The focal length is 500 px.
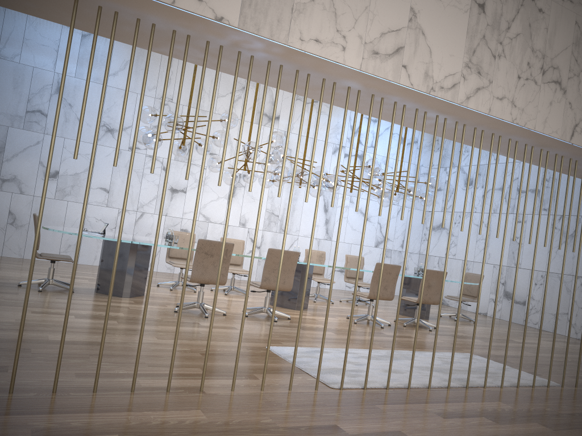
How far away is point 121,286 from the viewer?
7071 mm

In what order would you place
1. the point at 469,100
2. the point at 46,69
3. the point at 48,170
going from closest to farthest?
1. the point at 48,170
2. the point at 469,100
3. the point at 46,69

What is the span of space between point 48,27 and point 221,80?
3.65 metres

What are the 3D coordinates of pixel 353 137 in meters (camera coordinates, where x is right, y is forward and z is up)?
(0.51, 4.10, 0.66)

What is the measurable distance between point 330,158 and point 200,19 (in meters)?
9.87

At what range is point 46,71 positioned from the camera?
997cm

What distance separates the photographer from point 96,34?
10.5 feet

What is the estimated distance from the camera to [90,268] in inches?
392

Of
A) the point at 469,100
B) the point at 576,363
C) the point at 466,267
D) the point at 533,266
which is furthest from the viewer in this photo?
the point at 466,267

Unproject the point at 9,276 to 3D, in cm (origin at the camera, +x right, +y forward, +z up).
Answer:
(-418, 748, -87)

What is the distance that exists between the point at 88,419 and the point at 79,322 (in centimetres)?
255

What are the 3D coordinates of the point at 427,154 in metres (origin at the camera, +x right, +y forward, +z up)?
(3.92, 14.52, 1.84)

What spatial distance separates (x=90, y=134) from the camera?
1037 cm

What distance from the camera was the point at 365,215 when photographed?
165 inches

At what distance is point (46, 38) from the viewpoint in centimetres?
995

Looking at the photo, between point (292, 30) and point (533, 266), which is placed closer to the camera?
point (292, 30)

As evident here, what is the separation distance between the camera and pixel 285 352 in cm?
513

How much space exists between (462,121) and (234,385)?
3139mm

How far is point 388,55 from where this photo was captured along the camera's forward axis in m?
3.91

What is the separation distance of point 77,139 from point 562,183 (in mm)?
10591

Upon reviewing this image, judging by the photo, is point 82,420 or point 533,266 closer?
point 82,420

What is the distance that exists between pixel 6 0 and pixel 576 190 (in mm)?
10734

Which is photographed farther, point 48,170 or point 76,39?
point 76,39
